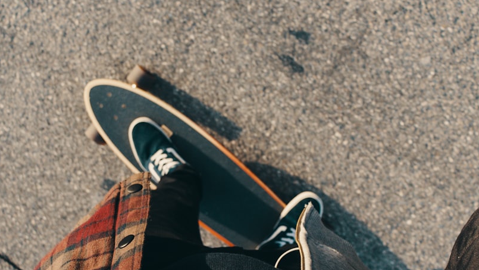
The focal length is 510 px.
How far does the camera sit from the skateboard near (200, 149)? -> Roughly 1.406 m.
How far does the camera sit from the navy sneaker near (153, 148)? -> Roughly 1.385 m.
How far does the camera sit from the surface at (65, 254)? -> Roughly 0.976 m.
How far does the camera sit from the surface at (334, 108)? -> Roughly 1.359 m.
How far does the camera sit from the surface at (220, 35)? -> Roughly 1.377 m.
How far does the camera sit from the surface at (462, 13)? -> Roughly 1.327 m.
